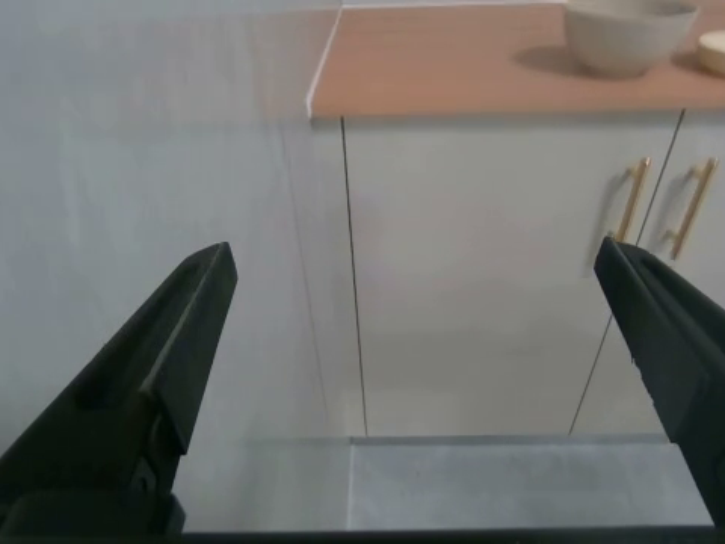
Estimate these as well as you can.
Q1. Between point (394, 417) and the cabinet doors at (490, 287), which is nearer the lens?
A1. cabinet doors at (490, 287)

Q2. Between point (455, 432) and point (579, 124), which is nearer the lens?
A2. point (579, 124)

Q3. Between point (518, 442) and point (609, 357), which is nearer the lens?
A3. point (609, 357)

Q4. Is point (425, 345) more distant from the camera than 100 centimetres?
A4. no

